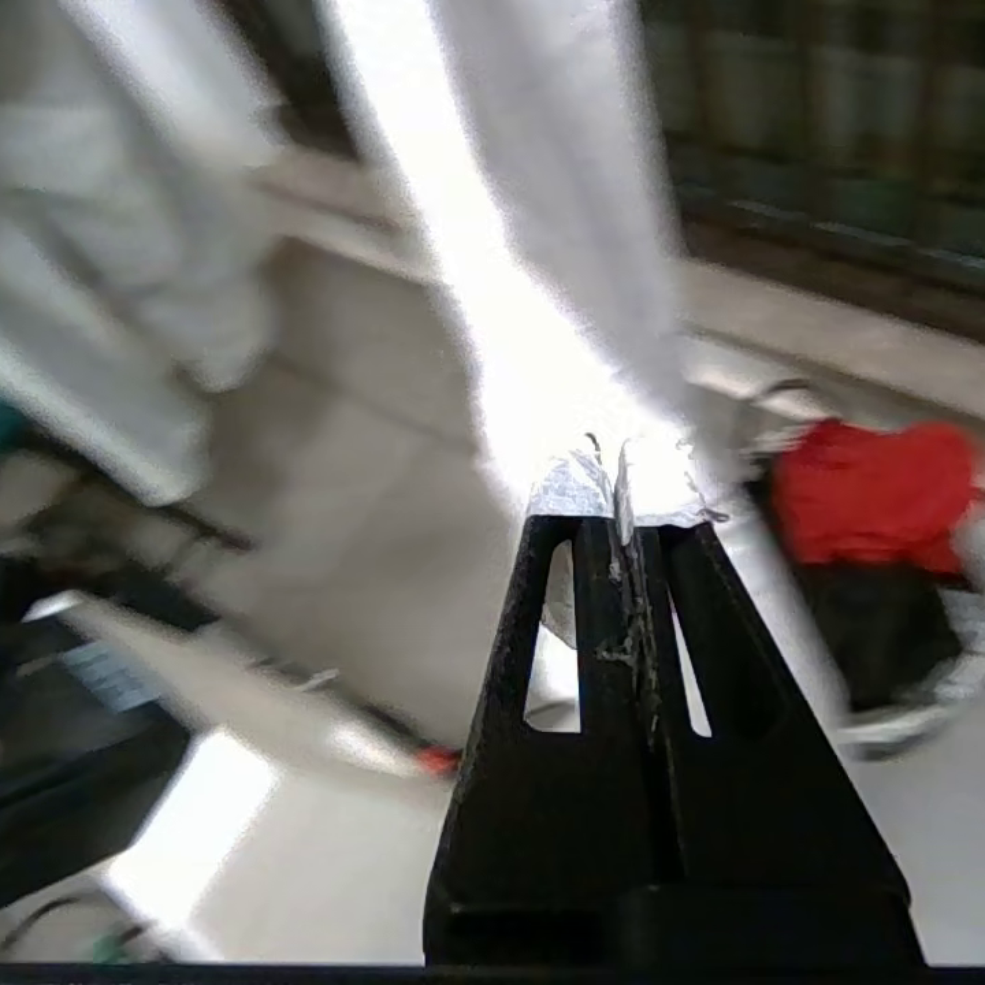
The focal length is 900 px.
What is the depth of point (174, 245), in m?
1.126
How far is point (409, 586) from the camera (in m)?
1.520
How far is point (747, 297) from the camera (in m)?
1.192
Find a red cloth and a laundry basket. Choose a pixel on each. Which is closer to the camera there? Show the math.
Red cloth: pixel (874, 490), depth ≈ 92.9 cm
Laundry basket: pixel (887, 729), depth ≈ 84.0 cm
Comparison: 84.0 < 92.9
Answer: laundry basket
